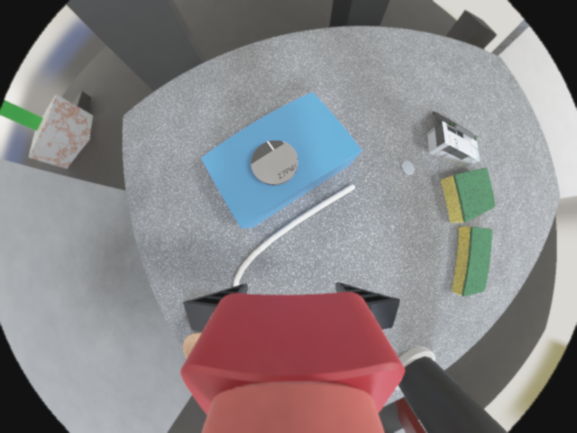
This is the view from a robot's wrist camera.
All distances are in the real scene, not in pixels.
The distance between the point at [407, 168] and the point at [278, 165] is 19.0 cm.
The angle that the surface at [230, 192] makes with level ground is 0°.
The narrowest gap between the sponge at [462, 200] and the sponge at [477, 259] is 1.3 cm.
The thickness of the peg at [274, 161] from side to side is 4.6 cm.
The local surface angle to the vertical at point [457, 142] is 90°.
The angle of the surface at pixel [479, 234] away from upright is 90°.
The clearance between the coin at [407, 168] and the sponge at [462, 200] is 5.5 cm.
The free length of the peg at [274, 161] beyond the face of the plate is 0.8 cm.
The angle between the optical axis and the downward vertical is 4°.
